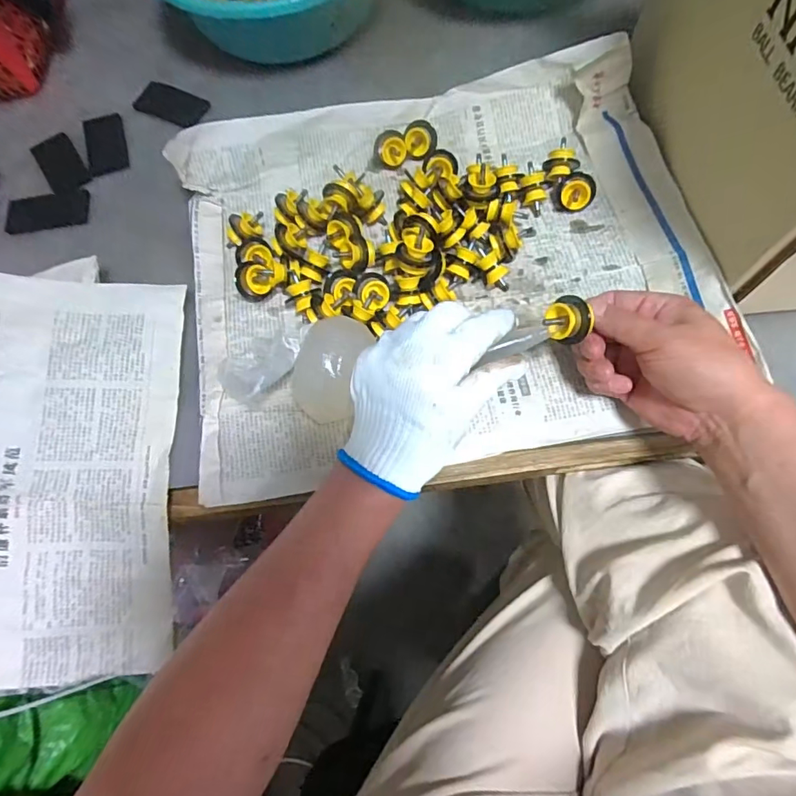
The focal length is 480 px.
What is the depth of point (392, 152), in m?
0.47
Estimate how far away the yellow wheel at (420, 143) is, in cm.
47.6
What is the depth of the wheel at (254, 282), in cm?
42.8
